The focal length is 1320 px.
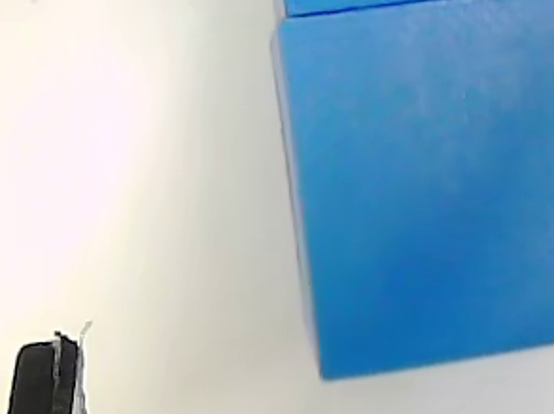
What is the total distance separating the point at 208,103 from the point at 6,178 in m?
0.04

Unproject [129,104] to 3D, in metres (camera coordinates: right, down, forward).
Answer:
(-0.028, -0.019, 0.246)

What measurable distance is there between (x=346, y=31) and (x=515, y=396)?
9.1cm

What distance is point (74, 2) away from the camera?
0.24 m

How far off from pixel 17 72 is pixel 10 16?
0.036ft

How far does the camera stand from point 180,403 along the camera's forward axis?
25.0cm

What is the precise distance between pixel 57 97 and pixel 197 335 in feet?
0.17

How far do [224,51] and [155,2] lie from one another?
0.052 feet

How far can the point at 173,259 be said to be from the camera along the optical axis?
9.76 inches

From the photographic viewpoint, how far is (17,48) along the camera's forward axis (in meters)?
0.24

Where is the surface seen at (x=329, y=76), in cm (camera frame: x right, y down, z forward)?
(0.8, -2.0, 19.7)

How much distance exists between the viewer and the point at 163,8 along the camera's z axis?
0.24 meters

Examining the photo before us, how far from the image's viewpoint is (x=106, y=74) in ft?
0.81

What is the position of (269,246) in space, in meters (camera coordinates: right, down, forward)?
(-0.001, 0.007, 0.248)

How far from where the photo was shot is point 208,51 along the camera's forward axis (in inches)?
9.66

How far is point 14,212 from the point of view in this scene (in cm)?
24.7

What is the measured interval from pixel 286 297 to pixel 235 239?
0.01 meters

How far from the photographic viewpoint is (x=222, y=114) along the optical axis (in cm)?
24.6
